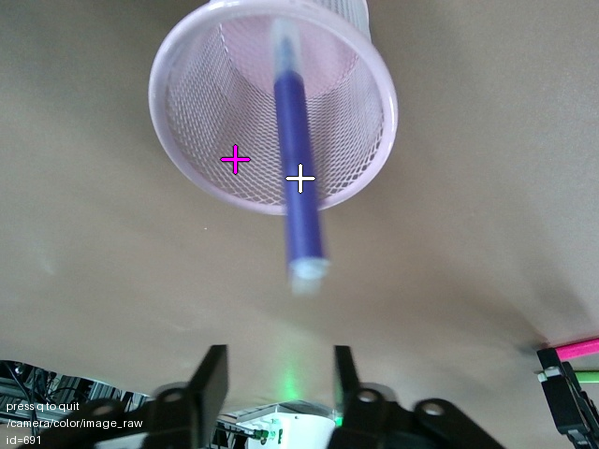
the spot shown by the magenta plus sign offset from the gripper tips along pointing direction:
0.7 in
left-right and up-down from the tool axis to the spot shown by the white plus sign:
0.4 in right and 3.3 in up
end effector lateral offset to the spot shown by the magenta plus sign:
0.9 in left
